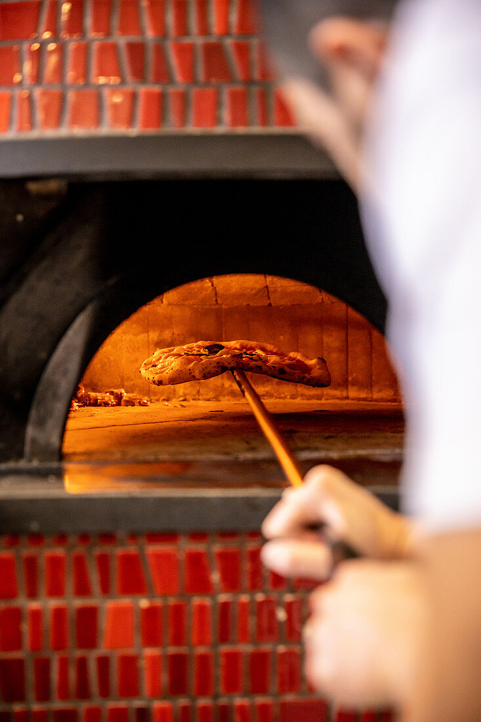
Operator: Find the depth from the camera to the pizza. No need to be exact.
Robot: Approx. 1297 mm
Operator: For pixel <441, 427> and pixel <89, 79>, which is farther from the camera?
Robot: Pixel <89, 79>
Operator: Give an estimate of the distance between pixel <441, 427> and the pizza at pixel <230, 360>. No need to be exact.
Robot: Approx. 860 mm
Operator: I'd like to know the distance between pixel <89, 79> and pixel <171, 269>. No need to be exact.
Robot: Approx. 212 mm
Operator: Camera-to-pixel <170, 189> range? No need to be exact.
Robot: Approx. 883 mm
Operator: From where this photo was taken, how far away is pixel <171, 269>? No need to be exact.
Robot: Approx. 886 mm
